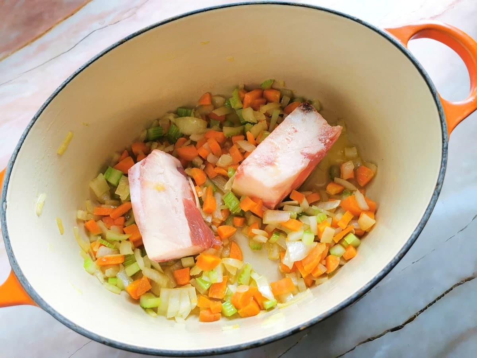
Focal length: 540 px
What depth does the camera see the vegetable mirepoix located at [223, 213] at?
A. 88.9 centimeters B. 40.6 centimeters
B.
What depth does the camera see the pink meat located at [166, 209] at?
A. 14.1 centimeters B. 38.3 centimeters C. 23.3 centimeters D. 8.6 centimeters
B.
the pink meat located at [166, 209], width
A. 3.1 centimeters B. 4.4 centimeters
B.
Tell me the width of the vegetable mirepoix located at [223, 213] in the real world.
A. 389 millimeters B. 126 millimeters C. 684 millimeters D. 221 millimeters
D.
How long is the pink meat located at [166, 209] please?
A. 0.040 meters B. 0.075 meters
B.
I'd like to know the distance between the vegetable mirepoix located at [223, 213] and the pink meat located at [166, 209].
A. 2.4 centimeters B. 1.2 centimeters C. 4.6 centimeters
C.
